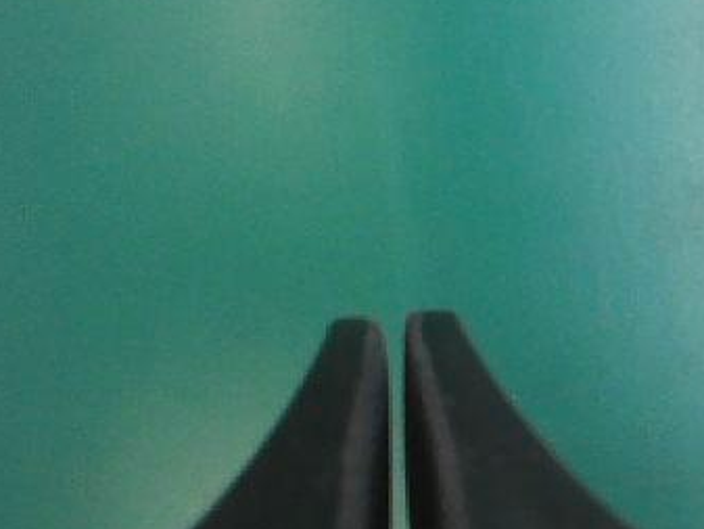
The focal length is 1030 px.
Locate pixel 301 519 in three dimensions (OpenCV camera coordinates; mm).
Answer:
(-4, 19, 80)

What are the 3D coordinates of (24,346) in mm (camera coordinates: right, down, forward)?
(-121, 29, 394)

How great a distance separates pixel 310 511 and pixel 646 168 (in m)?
0.281

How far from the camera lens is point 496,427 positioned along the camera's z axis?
9.3cm

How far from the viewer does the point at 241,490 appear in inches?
3.29

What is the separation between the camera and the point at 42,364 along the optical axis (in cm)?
39.1

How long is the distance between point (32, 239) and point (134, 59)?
0.257 feet

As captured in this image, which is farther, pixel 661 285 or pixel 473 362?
pixel 661 285

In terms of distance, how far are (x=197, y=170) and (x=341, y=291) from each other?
0.238ft

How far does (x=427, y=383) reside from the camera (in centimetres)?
10.1

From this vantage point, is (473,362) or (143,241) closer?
(473,362)

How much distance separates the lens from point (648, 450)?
1.074 ft

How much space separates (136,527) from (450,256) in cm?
14.1

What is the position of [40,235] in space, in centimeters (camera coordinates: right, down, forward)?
(-11.8, -1.2, 39.8)

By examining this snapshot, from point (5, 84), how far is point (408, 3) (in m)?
0.167

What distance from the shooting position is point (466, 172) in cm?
35.6

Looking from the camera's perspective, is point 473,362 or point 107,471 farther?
point 107,471

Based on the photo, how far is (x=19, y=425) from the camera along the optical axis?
38.9 centimetres

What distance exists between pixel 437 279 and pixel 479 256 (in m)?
0.016

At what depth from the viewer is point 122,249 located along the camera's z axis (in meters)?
0.388

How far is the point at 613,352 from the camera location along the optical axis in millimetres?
334
